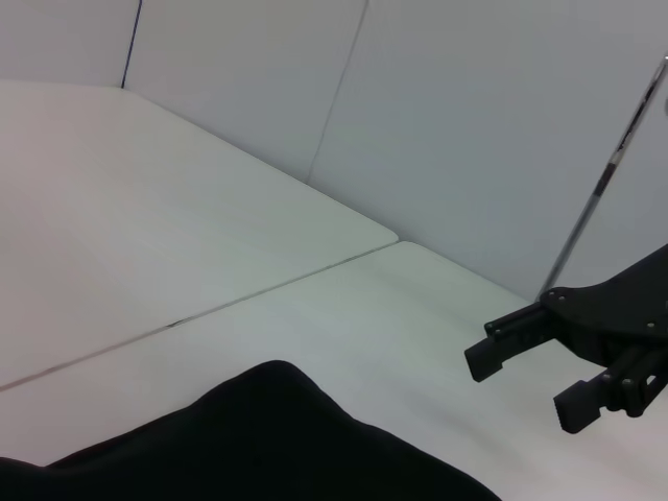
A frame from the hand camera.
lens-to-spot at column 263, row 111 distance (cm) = 95.1
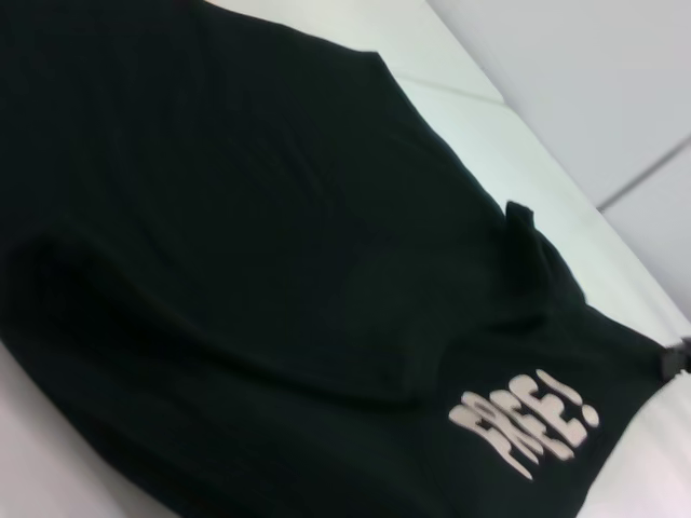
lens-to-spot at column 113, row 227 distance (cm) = 29.1
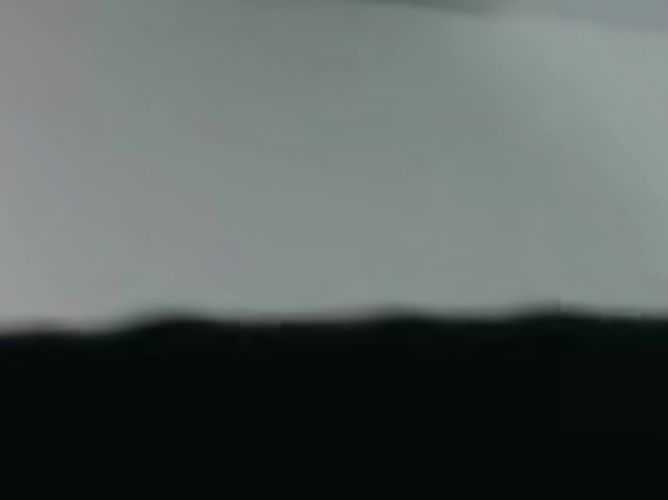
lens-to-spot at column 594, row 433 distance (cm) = 51.2
